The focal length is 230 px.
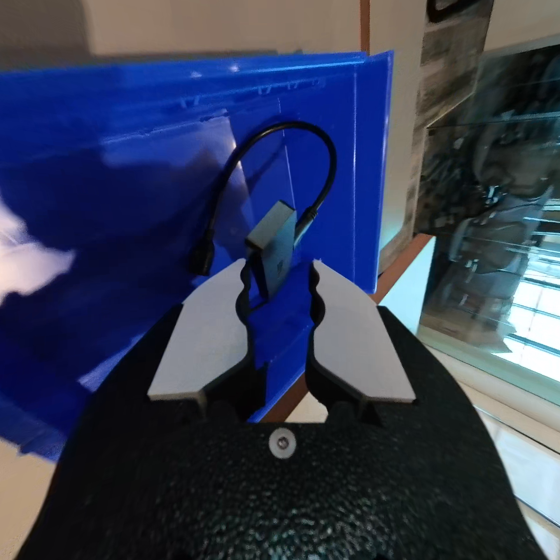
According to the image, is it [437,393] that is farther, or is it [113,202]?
[113,202]

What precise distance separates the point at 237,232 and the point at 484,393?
4.364 metres

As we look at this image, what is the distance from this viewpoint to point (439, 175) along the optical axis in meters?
2.477

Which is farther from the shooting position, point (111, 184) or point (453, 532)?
point (111, 184)

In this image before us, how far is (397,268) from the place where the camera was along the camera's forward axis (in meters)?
0.458

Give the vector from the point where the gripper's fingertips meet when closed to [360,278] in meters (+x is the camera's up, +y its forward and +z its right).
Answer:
(-0.008, 0.132, 0.095)

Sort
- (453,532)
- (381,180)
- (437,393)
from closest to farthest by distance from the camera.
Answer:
(453,532)
(437,393)
(381,180)

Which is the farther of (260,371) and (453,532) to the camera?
(260,371)

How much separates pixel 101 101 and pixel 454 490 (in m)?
0.140

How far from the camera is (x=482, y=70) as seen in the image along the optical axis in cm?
257.6

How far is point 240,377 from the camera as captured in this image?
0.230 ft

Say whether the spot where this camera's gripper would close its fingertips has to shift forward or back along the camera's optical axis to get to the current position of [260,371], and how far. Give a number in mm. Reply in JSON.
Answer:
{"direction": "forward", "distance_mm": 61}

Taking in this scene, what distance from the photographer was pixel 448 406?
0.061 metres

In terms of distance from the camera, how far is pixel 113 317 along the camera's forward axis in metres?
0.183

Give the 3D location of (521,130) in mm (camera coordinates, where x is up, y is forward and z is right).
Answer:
(1434, 2259, 2326)

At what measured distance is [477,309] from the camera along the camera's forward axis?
3197mm

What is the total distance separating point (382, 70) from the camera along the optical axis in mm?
161

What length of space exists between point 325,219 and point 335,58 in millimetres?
148

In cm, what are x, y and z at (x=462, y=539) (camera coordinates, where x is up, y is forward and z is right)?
(-4.2, 3.8, 3.0)

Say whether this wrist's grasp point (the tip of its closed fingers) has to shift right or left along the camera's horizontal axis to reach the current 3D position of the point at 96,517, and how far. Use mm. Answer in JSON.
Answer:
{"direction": "left", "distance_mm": 32}

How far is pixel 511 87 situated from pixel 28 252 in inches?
188.95

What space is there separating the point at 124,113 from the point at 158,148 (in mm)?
74

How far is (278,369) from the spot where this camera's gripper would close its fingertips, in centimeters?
11.5

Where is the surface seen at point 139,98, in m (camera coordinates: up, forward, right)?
(0.067, 0.087, -0.052)

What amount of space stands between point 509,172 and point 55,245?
321.9 centimetres

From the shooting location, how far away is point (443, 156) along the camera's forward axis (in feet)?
8.011

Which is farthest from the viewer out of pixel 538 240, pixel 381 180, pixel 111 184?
pixel 538 240
